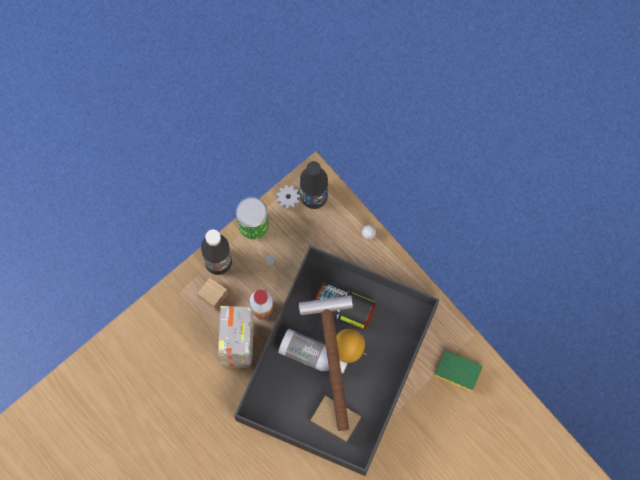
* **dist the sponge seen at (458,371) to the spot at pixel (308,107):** 1.3 m
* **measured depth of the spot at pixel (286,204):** 4.7 m
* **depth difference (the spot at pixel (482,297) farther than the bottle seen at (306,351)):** 1.0 m
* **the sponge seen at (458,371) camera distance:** 4.6 m
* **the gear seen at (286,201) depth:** 4.7 m
